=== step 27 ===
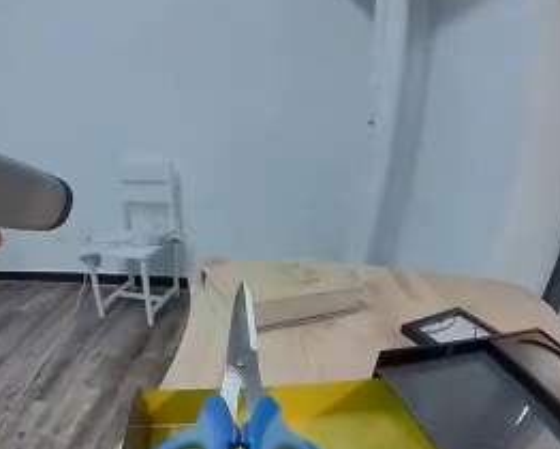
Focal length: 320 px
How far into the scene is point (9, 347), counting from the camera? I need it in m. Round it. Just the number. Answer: 1.3
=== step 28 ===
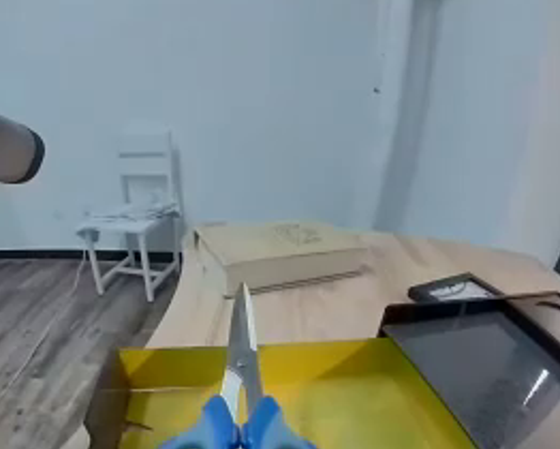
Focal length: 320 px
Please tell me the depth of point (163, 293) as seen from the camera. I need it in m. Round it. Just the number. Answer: 1.8
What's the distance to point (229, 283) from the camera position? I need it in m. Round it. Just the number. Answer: 0.4
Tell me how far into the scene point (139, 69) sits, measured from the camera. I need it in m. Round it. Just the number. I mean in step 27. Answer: 1.8
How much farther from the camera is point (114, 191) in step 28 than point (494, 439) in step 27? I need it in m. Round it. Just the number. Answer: 1.7
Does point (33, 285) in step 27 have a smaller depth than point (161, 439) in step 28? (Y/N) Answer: N
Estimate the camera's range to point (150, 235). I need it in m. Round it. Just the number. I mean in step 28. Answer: 2.0
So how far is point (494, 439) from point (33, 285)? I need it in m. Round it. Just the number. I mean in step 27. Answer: 2.7
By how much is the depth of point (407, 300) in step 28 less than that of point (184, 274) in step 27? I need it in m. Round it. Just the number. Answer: 1.6
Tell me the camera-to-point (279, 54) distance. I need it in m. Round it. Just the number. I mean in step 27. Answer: 1.8
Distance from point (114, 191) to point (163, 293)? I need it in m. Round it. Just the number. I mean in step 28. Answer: 0.7
